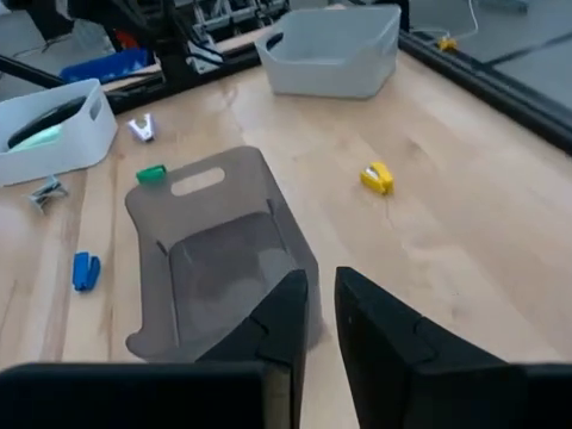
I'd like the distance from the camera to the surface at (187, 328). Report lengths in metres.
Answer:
Maybe 0.341 m.
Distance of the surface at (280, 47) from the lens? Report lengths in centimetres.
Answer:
The depth is 64.1 cm.
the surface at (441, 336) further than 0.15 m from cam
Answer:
no
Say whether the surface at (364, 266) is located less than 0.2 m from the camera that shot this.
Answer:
no
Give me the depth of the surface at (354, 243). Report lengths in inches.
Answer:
It's roughly 14.6 in from the lens.
